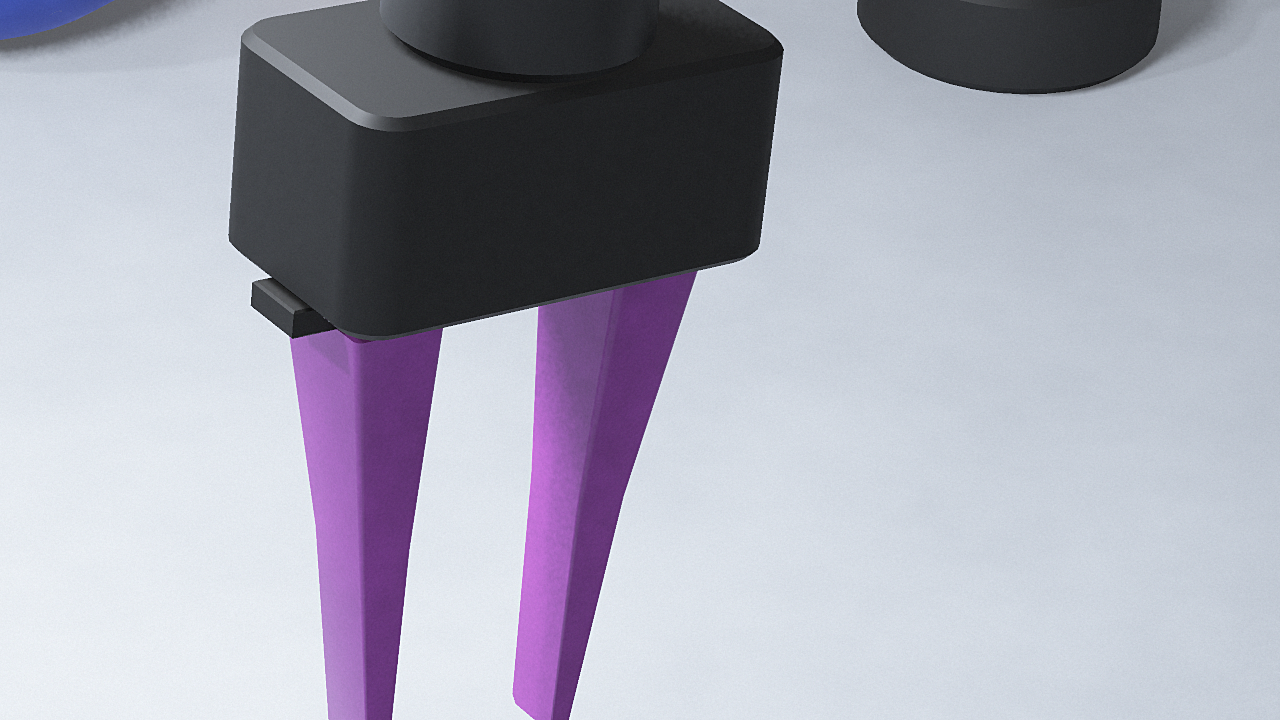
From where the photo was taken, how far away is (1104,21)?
1374 millimetres

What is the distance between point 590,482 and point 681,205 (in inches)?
2.82

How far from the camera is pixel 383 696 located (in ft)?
3.001

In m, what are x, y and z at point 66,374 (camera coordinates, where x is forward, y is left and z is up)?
(1.221, 0.154, -0.004)

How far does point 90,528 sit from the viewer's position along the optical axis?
1.159m

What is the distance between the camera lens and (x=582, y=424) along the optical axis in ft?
3.006

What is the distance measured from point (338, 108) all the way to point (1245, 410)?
1.505ft

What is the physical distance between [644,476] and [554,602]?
10.04 inches

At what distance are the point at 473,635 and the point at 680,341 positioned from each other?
15.4 centimetres

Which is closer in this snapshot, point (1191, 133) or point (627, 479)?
point (627, 479)

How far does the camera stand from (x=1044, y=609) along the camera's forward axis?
1.147 metres

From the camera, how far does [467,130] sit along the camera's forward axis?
838mm

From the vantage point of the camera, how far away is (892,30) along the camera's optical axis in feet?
4.559

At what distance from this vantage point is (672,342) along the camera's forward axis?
0.914 meters

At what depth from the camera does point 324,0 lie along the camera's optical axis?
55.76 inches

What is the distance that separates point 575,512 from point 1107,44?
49.8 cm

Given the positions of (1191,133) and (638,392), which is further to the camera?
(1191,133)

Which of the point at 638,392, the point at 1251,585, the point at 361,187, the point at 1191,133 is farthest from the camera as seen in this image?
the point at 1191,133

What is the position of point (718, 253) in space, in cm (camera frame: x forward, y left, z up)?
(89.0, -1.5, 2.1)

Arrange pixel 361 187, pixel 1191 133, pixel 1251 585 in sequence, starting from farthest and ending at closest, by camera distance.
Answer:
1. pixel 1191 133
2. pixel 1251 585
3. pixel 361 187

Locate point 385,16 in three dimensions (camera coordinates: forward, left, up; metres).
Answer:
(0.860, 0.048, 0.065)

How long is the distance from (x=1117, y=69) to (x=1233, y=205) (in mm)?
78
